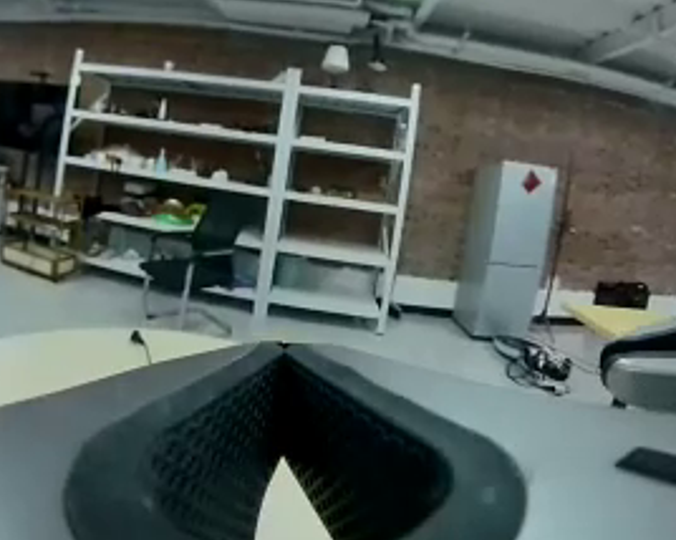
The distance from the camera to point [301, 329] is 9.7ft.
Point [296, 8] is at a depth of 8.6ft.
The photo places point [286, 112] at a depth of 8.7ft.
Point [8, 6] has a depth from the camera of 8.7ft.
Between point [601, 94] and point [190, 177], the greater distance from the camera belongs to point [601, 94].
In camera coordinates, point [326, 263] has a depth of 11.4ft.
